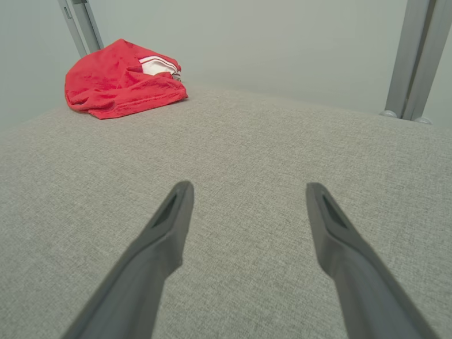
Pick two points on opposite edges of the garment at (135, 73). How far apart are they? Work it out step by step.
True size: about 20.0 cm
Edge pixels: (65, 92), (177, 63)
Size in pixels = sqrt((177 - 65)^2 + (92 - 63)^2) = 116 px
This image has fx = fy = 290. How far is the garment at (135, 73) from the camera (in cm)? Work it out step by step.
Distance = focal length * true size / size in pixels = 290 * 20.0 / 116 = 50.0 cm
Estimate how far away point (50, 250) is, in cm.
23.0
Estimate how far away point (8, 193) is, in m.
0.297
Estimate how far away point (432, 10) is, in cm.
49.6
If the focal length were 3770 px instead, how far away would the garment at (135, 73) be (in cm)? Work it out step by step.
Distance = focal length * true size / size in pixels = 3770 * 20.0 / 116 = 650.0 cm
